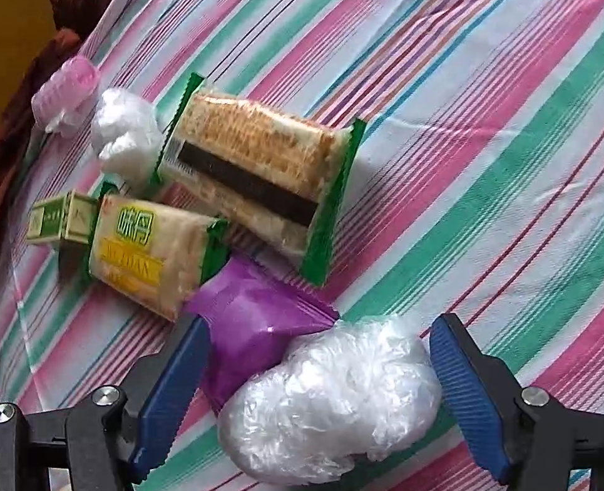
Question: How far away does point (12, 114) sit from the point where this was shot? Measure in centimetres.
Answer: 28.6

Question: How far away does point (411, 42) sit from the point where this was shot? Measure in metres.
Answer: 0.148

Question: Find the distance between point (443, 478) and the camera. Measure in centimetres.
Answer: 11.1

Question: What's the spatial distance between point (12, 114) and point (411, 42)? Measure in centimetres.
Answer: 36.7

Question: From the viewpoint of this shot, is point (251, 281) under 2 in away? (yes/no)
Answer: No

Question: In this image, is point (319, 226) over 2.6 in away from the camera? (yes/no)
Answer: Yes

